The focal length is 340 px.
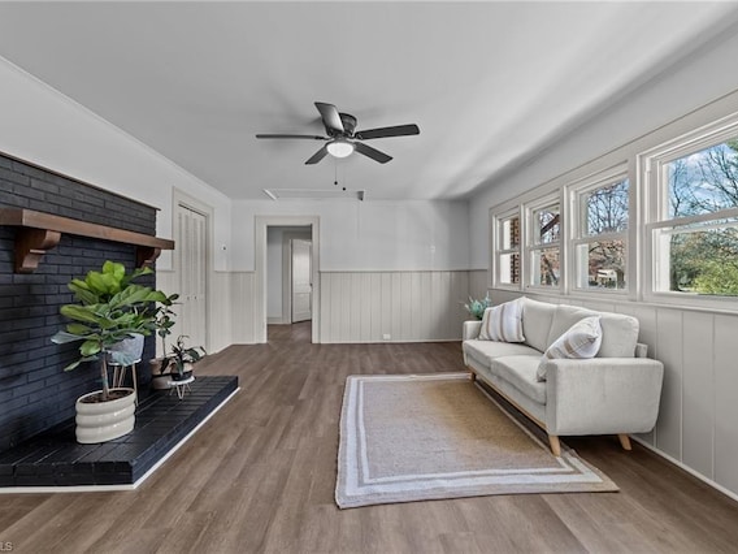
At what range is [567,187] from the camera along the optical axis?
3268mm

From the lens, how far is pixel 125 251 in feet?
10.1

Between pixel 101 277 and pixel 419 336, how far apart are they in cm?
463

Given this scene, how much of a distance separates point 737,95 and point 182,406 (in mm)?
4022

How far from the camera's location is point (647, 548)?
1.43 metres

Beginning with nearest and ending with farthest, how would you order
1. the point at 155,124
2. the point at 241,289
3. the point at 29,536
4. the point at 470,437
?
the point at 29,536 → the point at 470,437 → the point at 155,124 → the point at 241,289

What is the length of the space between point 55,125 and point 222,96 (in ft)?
3.92

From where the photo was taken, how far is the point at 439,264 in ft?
19.6

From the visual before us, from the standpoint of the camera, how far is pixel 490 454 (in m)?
2.16

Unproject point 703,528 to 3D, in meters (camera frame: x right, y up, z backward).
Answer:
(1.52, -1.15, -1.53)

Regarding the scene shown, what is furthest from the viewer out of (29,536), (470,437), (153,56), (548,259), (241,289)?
(241,289)

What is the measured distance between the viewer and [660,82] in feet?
7.10

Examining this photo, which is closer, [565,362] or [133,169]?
[565,362]

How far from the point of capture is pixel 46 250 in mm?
2104

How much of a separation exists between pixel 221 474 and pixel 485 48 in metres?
2.88

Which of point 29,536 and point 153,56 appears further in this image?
point 153,56

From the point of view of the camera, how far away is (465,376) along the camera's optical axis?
382 centimetres

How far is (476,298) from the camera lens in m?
5.60

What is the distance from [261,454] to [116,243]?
86.0 inches

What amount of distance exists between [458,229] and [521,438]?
4191 mm

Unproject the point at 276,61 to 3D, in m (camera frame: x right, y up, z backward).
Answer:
(-0.55, 1.28, -2.04)

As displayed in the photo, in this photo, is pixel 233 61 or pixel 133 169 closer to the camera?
pixel 233 61

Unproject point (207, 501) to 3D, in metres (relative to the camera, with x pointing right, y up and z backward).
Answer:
(-0.83, -1.15, -1.76)
